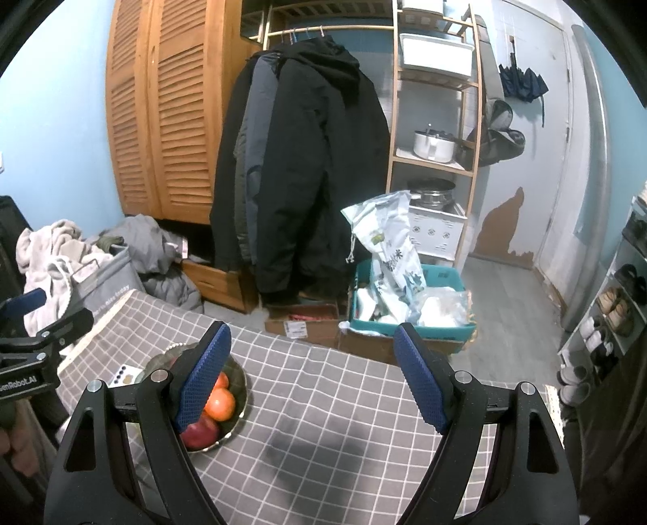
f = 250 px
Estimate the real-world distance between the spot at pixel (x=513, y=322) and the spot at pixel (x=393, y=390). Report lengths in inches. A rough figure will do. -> about 42in
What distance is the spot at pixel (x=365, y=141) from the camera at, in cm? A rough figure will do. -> about 70cm
